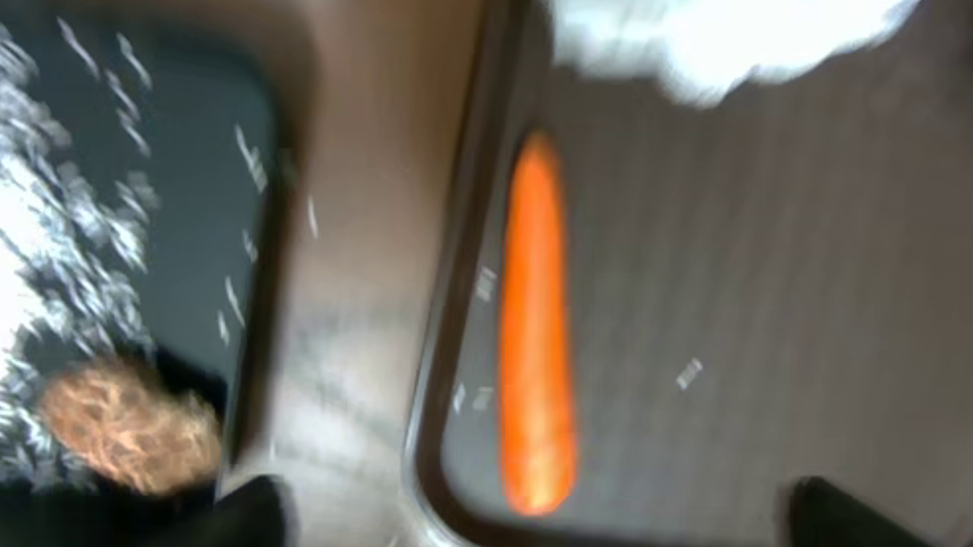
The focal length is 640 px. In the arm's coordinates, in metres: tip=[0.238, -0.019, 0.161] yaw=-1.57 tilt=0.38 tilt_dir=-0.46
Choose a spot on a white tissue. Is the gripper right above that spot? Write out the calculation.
White tissue: at (687, 4)
Where the gripper would land: (466, 317)
Gap right in the image ≈ 0.077 m
Gap up in the image ≈ 0.118 m
Image right, in the arm's axes = (cos(yaw), sin(yaw)) = (cos(-1.57), sin(-1.57)) = (0.001, -1.000)
Image up, in the arm's axes = (-sin(yaw), cos(yaw)) = (1.000, 0.001)
Move = gap right × image right + gap up × image up = 0.077 × (0.001, -1.000) + 0.118 × (1.000, 0.001) = (0.118, -0.077) m
Target = tip + move = (0.238, -0.019) + (0.118, -0.077) = (0.356, -0.096) m
Distance to move = √(0.118² + (-0.077)²) = 0.141 m
Lined up (within 0.02 m)? 0.141 ≥ 0.02, so no
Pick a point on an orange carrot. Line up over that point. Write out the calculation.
Orange carrot: at (533, 352)
Where the gripper would land: (466, 317)
Gap right in the image ≈ 0.025 m
Gap up in the image ≈ -0.010 m
Image right, in the arm's axes = (cos(yaw), sin(yaw)) = (cos(-1.57), sin(-1.57)) = (0.001, -1.000)
Image up, in the arm's axes = (-sin(yaw), cos(yaw)) = (1.000, 0.001)
Move = gap right × image right + gap up × image up = 0.025 × (0.001, -1.000) + (-0.010) × (1.000, 0.001) = (-0.010, -0.025) m
Target = tip + move = (0.238, -0.019) + (-0.010, -0.025) = (0.228, -0.044) m
Distance to move = √((-0.010)² + (-0.025)²) = 0.027 m
Lined up to begin with (within 0.02 m)? 0.027 ≥ 0.02, so no
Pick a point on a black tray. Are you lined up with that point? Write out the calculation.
Black tray: at (837, 234)
Where the gripper would land: (466, 317)
Gap right in the image ≈ 0.165 m
Gap up in the image ≈ 0.035 m
Image right, in the arm's axes = (cos(yaw), sin(yaw)) = (cos(-1.57), sin(-1.57)) = (0.001, -1.000)
Image up, in the arm's axes = (-sin(yaw), cos(yaw)) = (1.000, 0.001)
Move = gap right × image right + gap up × image up = 0.165 × (0.001, -1.000) + 0.035 × (1.000, 0.001) = (0.035, -0.165) m
Target = tip + move = (0.238, -0.019) + (0.035, -0.165) = (0.273, -0.184) m
Distance to move = √(0.035² + (-0.165)²) = 0.169 m
Lined up (within 0.02 m)? 0.169 ≥ 0.02, so no
